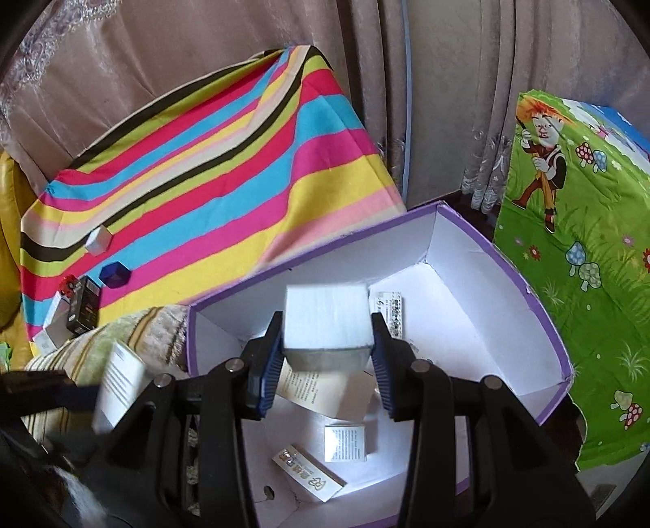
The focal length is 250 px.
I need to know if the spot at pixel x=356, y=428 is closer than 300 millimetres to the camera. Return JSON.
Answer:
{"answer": true}
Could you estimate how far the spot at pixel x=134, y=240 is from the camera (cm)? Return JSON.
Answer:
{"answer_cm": 31.8}
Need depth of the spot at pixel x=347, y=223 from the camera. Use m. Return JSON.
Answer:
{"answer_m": 0.253}
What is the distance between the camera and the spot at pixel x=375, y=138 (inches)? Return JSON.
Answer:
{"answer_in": 25.1}
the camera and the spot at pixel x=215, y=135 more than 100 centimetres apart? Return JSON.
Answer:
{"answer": false}
